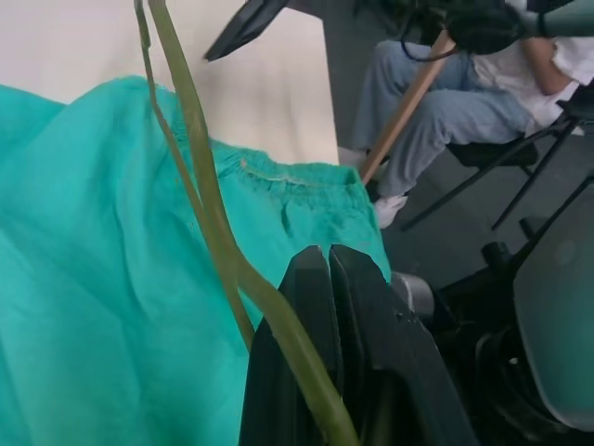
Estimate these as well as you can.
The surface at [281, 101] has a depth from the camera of 0.397 m.
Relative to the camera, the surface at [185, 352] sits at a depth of 0.190 m.
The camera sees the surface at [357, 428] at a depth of 0.059 m.
